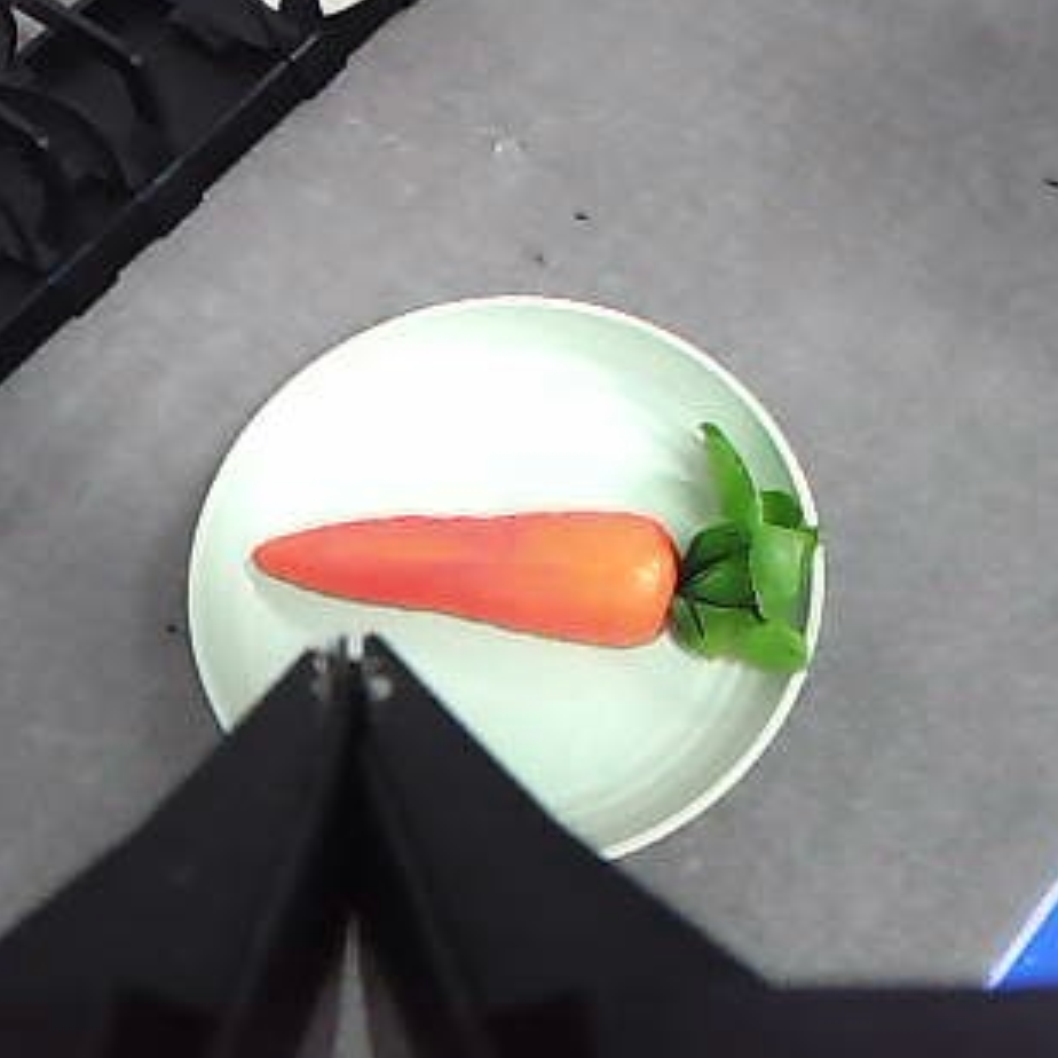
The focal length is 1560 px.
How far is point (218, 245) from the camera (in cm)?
62.2
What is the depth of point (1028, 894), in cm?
43.7
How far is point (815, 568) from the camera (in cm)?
46.8
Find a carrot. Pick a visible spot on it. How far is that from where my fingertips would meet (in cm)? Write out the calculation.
Where the fingertips would meet: pixel (347, 688), depth ≈ 13.3 cm
Carrot: pixel (585, 575), depth ≈ 47.3 cm
Ahead = object depth - fingertip depth = 47.3 - 13.3 = 34.0 cm
Right of the fingertips ≈ 7.2 cm
Down from the fingertips ≈ 3.4 cm
Straight-line distance = √(ahead² + right² + down²) = √(34.0² + 7.2² + 3.4²) = 34.9 cm
